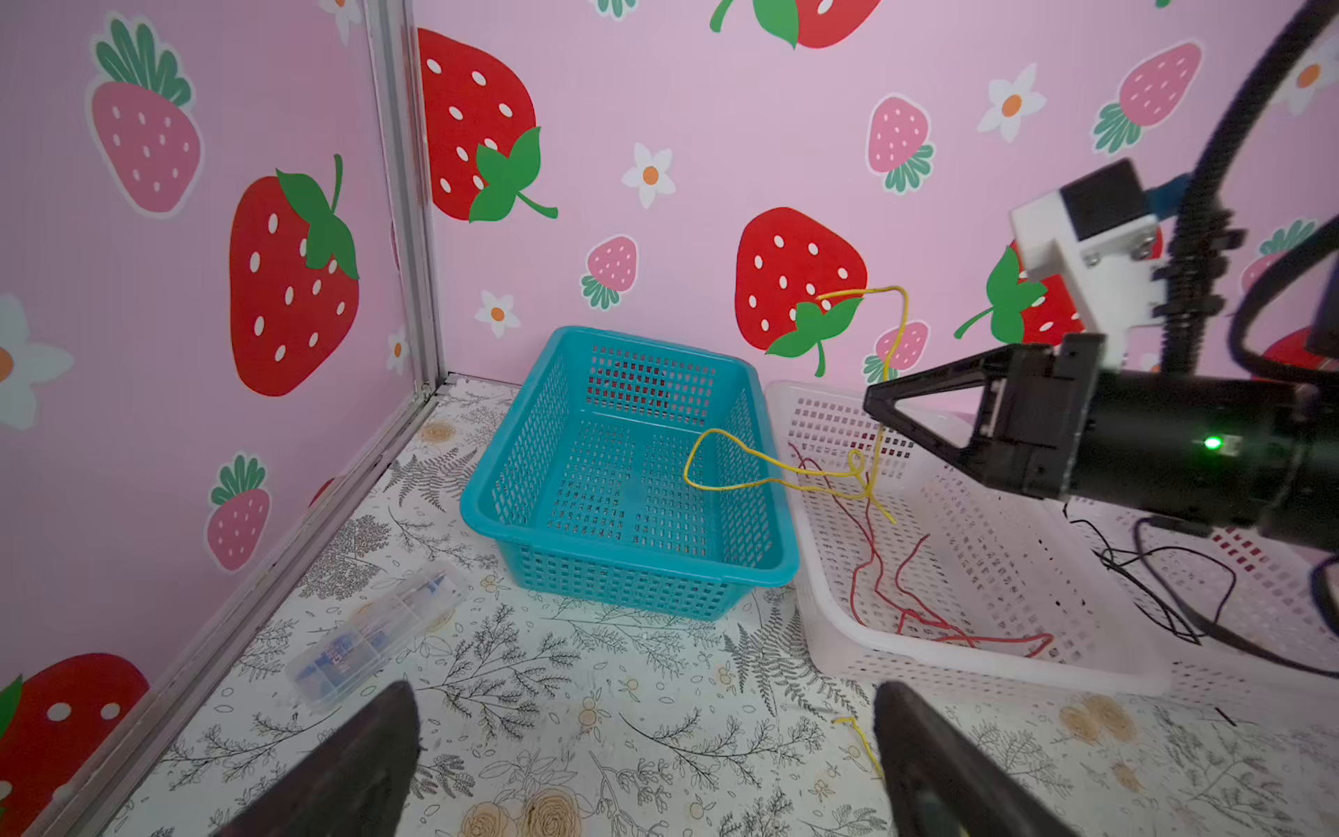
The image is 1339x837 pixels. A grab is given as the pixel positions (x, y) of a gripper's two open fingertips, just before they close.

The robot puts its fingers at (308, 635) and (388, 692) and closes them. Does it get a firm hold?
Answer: Yes

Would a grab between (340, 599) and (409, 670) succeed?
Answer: Yes

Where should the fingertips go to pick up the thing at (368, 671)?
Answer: [[353, 598], [414, 655]]

